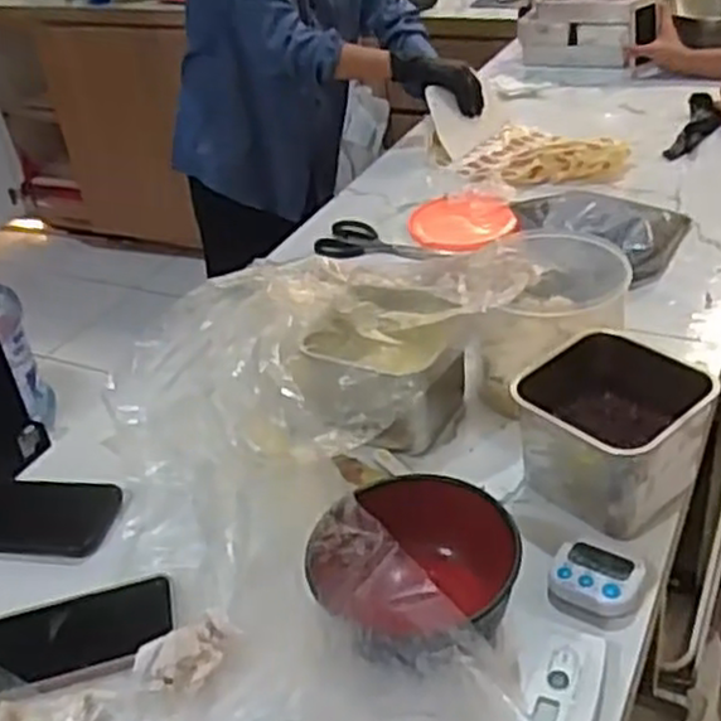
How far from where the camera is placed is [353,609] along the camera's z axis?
55.6 centimetres

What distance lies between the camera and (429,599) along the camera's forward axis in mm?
529

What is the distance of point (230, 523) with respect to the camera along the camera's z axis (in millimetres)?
719

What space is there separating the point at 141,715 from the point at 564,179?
953mm

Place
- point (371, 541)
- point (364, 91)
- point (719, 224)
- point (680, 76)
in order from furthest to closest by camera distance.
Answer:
point (364, 91) → point (680, 76) → point (719, 224) → point (371, 541)

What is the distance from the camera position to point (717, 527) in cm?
95.9

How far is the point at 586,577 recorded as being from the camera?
685 millimetres

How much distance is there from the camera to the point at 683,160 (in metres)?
1.321

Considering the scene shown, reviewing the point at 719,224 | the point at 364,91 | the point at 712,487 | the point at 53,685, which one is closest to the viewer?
the point at 53,685

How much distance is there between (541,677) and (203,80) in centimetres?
121.5

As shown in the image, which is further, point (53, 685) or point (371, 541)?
point (53, 685)

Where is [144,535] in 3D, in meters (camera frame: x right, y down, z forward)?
(-0.194, 0.156, 0.821)

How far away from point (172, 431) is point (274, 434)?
0.146 m

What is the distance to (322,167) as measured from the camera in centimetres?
170.3

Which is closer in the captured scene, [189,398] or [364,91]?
[189,398]

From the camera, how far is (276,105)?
61.06 inches

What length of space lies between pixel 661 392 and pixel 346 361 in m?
0.275

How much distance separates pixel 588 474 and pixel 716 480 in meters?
0.375

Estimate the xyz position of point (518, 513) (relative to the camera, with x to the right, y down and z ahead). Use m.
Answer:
(0.134, 0.130, 0.760)

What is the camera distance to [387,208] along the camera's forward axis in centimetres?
127.4

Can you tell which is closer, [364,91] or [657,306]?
[657,306]

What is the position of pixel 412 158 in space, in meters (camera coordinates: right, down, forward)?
(0.085, -0.330, 1.447)

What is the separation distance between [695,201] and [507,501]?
2.066 ft
